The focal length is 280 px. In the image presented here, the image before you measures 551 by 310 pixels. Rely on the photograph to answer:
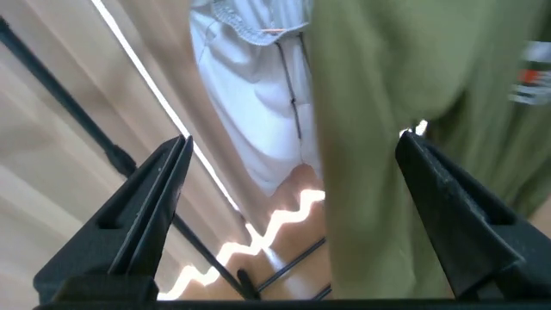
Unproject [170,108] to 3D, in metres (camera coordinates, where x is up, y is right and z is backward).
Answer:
(0.122, -0.267, -0.725)

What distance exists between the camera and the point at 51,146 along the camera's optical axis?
61.8cm

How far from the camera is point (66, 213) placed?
2.319 ft

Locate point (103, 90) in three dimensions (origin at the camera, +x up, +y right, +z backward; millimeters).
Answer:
(139, -367, -601)

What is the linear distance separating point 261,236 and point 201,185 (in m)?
0.37

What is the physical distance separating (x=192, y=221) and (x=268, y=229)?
325 millimetres

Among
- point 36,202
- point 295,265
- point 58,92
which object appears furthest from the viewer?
point 295,265

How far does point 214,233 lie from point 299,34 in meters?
0.79

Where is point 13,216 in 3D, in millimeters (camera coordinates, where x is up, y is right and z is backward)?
(-145, -607, -645)

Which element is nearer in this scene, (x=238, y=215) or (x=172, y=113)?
(x=172, y=113)

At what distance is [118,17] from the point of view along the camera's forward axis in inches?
21.63

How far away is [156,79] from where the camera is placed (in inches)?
25.99

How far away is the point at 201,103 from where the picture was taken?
770 mm

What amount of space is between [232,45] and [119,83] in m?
0.28

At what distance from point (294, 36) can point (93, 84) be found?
0.44 m

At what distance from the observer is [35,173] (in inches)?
24.66

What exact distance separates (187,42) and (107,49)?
0.18 m

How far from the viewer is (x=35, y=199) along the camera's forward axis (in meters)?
0.65

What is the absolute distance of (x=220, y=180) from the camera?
3.036 feet

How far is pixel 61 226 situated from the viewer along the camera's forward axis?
719 millimetres

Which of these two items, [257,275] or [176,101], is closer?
[176,101]

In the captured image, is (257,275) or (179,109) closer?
(179,109)

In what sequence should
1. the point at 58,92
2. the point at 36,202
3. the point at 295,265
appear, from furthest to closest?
1. the point at 295,265
2. the point at 36,202
3. the point at 58,92
